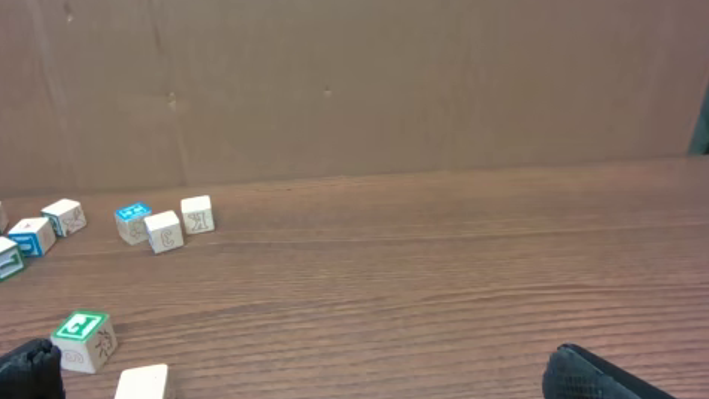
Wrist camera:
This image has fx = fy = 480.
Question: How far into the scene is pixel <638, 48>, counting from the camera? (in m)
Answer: ~0.591 m.

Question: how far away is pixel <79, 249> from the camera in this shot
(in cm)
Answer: ~48.5 cm.

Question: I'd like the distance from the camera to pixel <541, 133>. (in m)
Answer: ~0.629 m.

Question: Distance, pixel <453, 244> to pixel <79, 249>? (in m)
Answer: ~0.385 m.

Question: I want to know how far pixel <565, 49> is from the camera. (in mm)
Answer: ~585 mm.

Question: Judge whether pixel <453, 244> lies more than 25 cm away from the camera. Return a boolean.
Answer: True

